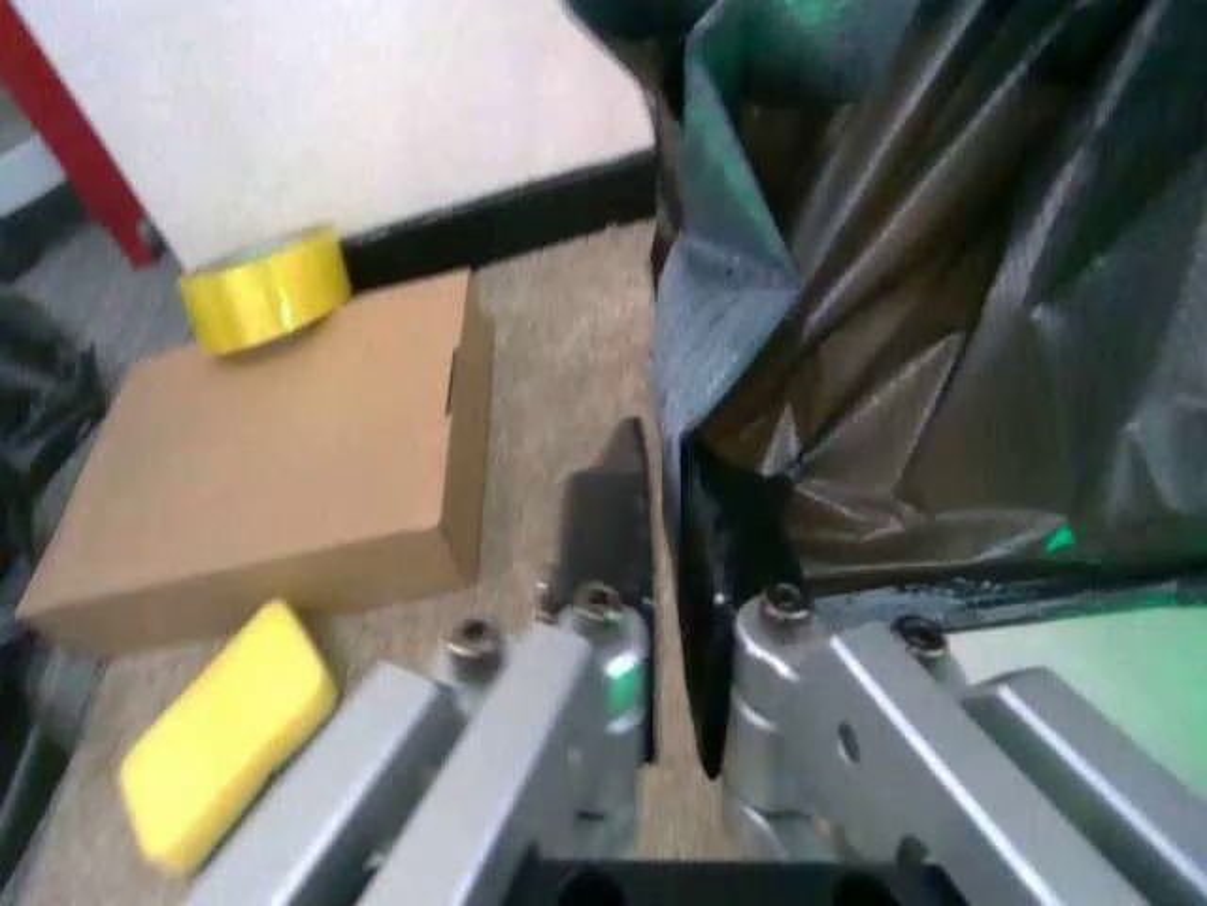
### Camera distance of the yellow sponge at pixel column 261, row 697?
About 35.7 centimetres

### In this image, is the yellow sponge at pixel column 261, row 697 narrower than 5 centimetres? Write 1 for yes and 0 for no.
0

